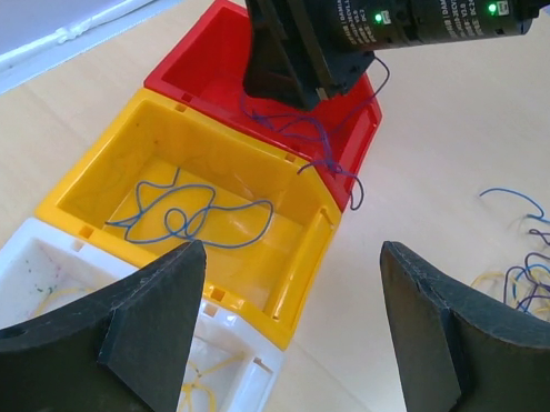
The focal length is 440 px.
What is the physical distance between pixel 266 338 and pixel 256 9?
8.10 inches

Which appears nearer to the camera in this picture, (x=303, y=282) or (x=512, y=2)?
(x=512, y=2)

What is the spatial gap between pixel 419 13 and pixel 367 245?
0.730 ft

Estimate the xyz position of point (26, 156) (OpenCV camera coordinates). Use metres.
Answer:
(-0.205, -0.041, 0.372)

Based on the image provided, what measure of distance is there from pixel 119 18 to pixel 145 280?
446 millimetres

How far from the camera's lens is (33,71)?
0.424 m

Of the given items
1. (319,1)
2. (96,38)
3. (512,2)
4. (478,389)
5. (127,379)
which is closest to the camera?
(478,389)

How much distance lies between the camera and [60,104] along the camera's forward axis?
399 mm

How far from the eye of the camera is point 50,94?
402 millimetres

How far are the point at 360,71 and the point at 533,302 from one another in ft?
0.901

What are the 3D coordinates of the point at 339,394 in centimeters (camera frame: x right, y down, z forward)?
(4.9, 14.3, 32.5)

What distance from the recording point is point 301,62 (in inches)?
10.43

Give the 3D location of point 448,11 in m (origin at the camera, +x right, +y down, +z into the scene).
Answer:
(0.080, -0.090, 0.193)

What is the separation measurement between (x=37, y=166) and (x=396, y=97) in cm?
35.3

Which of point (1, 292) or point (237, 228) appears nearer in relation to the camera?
point (1, 292)

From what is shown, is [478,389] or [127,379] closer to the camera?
[478,389]

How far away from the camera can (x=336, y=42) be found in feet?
0.815

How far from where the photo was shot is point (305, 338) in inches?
13.40

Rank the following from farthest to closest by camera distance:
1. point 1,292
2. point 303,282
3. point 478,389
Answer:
1. point 303,282
2. point 1,292
3. point 478,389

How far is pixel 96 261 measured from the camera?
0.899ft

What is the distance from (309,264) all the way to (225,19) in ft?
0.752

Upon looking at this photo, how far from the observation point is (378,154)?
1.412 feet

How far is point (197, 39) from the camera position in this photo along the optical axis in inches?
14.22
